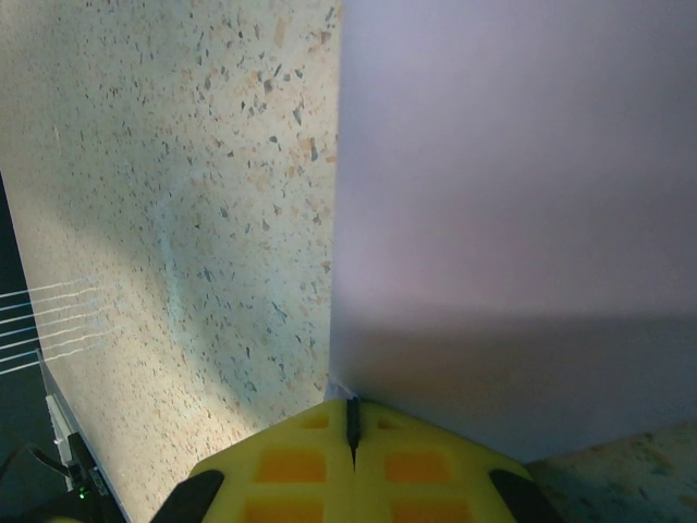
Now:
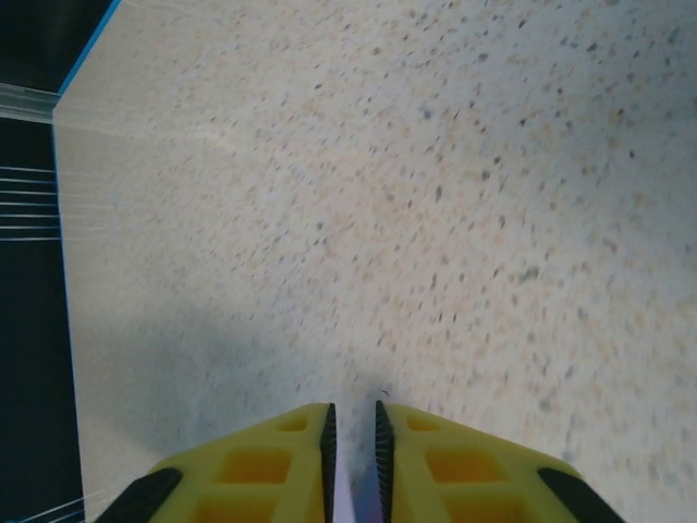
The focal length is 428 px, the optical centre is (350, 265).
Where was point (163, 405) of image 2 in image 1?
[62, 105]
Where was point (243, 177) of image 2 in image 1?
out of view
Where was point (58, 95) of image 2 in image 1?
out of view
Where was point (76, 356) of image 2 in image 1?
out of view
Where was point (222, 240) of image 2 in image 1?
out of view
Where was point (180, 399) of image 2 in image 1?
[76, 75]
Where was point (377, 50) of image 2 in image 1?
out of view
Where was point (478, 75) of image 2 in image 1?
out of view
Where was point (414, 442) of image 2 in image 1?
on the gripper
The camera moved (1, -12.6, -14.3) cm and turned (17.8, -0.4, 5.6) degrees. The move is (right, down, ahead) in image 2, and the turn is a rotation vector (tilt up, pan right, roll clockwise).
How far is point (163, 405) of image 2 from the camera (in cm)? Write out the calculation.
In image 1: (62, 105)
Lens distortion: small
Without the rotation = (62, 105) rotated by (-17.8, 0.4, -5.6) degrees = (74, 271)
Shift in y = 271 - 405 = -134 px
Pixels from centre = 271 - 265 = 6 px
Depth = (focal length · move down - pixels from centre · move ahead) / shift = (428 · (-12.6) - 6 · (-14.3)) / (-134) = (-5392.8 - (-85.8)) / (-134) = -5307 / (-134) = 39.6 cm
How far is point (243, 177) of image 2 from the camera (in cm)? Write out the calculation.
In image 1: out of view, so can't triangulate
Depth by eye ≈ 26.9 cm
